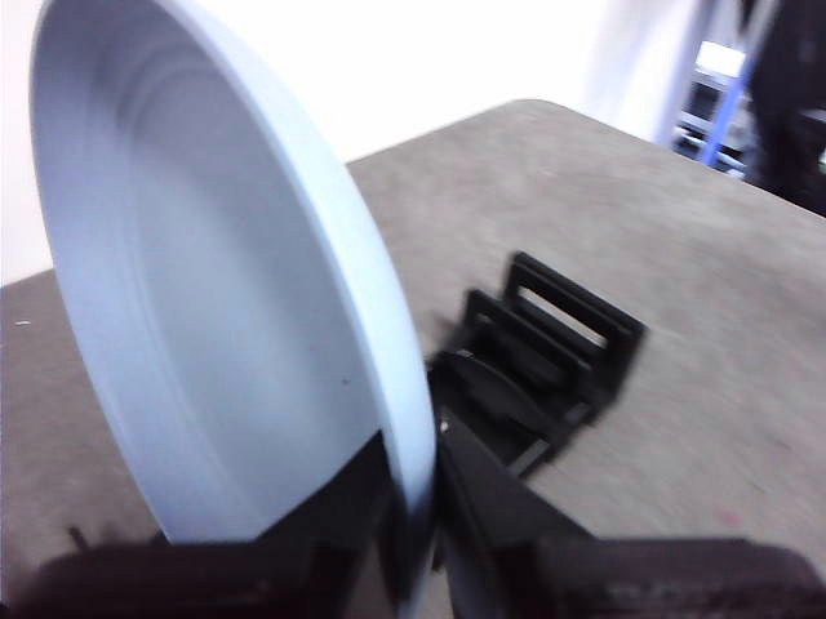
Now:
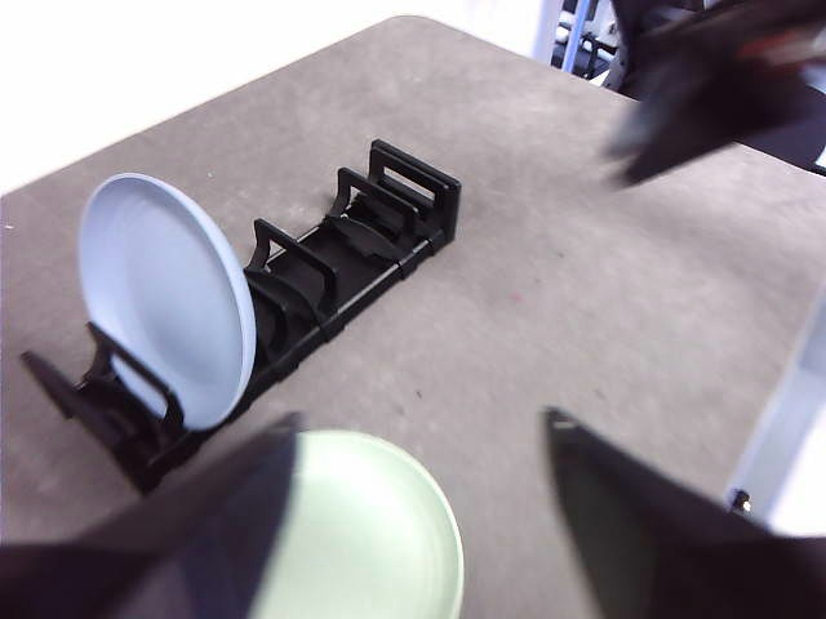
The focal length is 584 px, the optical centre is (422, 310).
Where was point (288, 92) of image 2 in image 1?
[392, 177]
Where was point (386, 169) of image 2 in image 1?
[524, 290]
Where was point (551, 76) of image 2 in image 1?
[716, 181]
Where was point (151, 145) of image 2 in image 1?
hidden
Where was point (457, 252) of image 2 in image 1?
[626, 423]
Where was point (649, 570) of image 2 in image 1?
on the gripper
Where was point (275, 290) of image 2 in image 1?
hidden
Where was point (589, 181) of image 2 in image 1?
[798, 329]
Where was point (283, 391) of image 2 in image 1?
out of view
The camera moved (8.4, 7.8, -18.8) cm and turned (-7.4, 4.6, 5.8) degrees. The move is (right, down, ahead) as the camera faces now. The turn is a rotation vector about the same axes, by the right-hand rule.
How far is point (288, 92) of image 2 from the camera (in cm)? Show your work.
Match in image 1: (392, 177)
Lens distortion: small
Without the rotation = (392, 177) rotated by (7.4, -4.6, -5.8) degrees = (325, 100)
Disparity in x = 325 - 288 = 37 px
Pixels from centre = 325 - 422 = -97 px
Depth = (focal length * move right - pixels from centre * move ahead) / disparity = (584 * 8.4 - (-97) * (-18.8)) / 37 = (4905.6 - 1823.6) / 37 = 3082 / 37 = 83.3 cm
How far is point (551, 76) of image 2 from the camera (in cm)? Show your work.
Match in image 1: (716, 181)
Lens distortion: small
Without the rotation = (716, 181) rotated by (7.4, -4.6, -5.8) degrees = (652, 78)
Disparity in x = 652 - 551 = 101 px
Pixels from centre = 652 - 422 = 230 px
Depth = (focal length * move right - pixels from centre * move ahead) / disparity = (584 * 8.4 - 230 * (-18.8)) / 101 = (4905.6 - (-4324)) / 101 = 9229.6 / 101 = 91.4 cm
